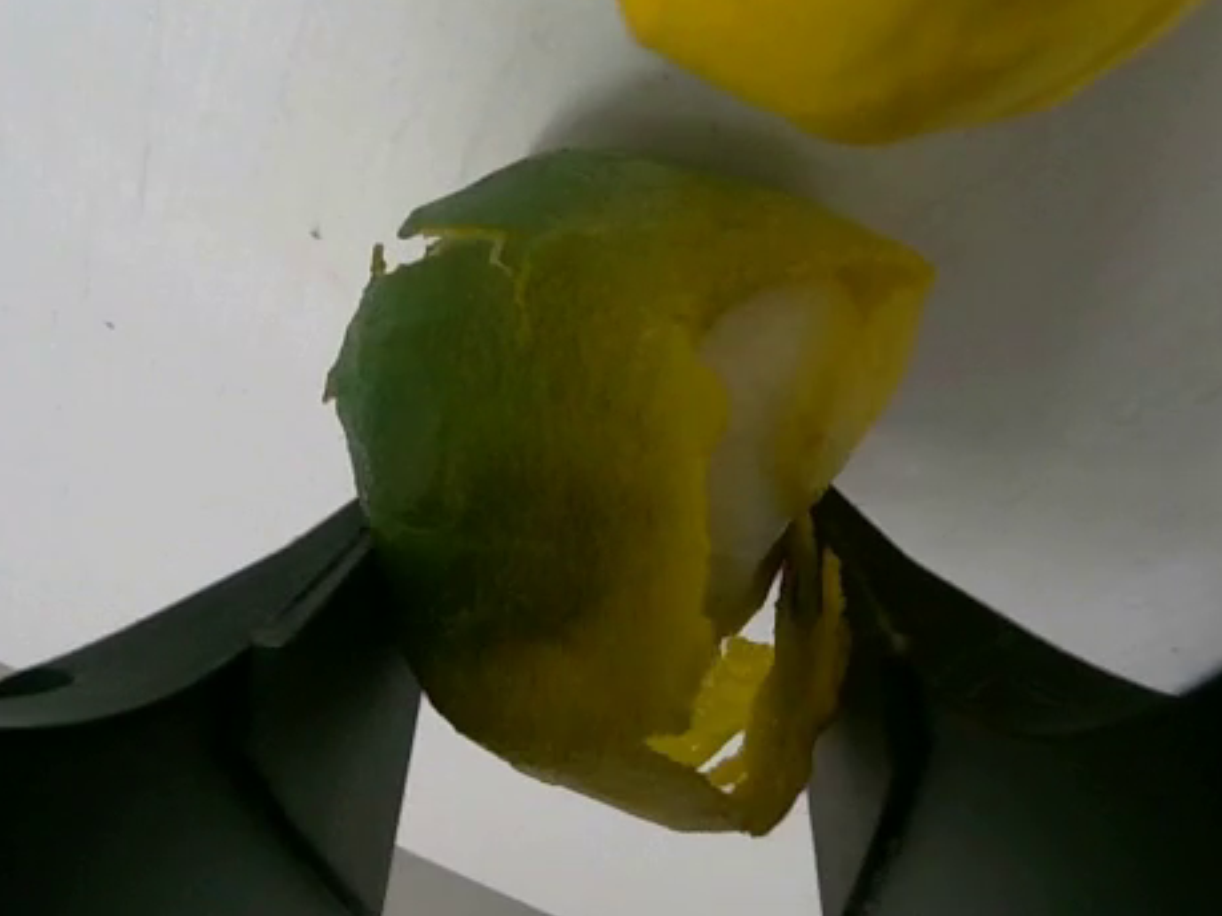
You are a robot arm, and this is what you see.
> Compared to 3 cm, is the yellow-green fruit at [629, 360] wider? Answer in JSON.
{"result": true}
